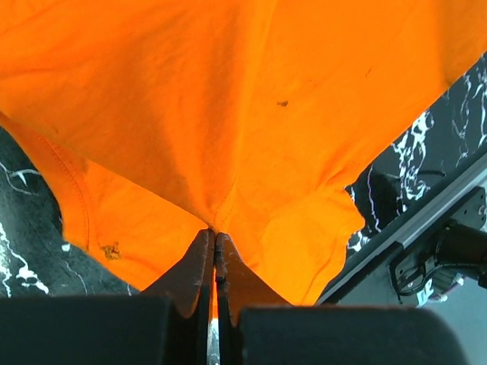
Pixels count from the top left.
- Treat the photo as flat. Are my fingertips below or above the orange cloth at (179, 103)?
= below
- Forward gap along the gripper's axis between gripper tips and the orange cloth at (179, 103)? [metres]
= 0.125
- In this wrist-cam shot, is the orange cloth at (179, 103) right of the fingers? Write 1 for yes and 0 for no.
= 0
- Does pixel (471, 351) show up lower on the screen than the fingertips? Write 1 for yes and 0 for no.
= 1
